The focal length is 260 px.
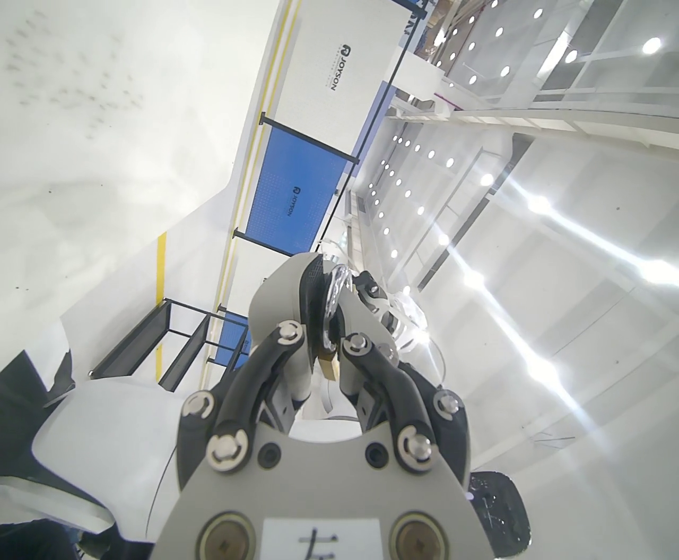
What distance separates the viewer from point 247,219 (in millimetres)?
3355

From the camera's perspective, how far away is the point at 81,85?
0.18m

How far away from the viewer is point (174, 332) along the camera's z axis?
8.536ft

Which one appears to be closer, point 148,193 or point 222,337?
point 148,193

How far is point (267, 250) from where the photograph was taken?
3.62 meters

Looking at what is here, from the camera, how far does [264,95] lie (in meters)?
2.58

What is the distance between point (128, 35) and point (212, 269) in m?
3.29

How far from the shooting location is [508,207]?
7181 mm

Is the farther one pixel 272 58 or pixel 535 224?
pixel 535 224

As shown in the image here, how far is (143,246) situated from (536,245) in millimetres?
8421

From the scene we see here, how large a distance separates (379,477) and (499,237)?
345.37 inches

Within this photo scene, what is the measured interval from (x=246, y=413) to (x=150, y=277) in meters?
2.17

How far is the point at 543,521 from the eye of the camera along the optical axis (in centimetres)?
493.2

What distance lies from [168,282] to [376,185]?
10.14 m

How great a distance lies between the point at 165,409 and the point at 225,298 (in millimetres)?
4080

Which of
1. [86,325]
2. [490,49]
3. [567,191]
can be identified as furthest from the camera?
[490,49]

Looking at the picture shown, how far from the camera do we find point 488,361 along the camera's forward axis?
22.306 ft

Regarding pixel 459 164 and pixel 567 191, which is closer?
pixel 567 191

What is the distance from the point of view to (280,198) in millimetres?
3177

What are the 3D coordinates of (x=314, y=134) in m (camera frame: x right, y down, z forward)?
(-0.177, -1.609, 2.772)

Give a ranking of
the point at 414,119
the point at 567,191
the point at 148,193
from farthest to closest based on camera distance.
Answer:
the point at 414,119
the point at 567,191
the point at 148,193

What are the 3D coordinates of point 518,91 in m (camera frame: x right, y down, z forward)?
(4.993, -5.012, 6.303)

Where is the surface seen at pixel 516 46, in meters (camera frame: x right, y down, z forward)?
(5.102, -6.399, 6.295)
